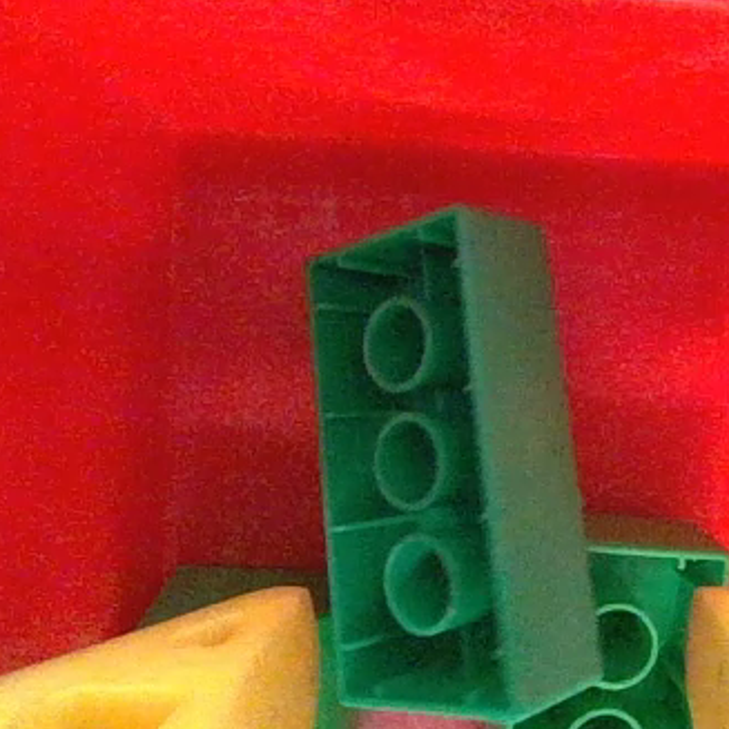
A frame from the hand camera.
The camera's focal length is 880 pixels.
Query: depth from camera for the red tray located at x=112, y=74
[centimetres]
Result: About 9.8 cm.
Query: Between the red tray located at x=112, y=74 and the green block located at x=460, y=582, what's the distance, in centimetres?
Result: About 7.4 cm.
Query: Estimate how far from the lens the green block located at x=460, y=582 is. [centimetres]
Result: About 11.2 cm.
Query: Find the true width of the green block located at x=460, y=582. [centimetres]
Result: About 3.5 cm.
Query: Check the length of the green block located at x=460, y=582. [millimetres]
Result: About 63 mm.
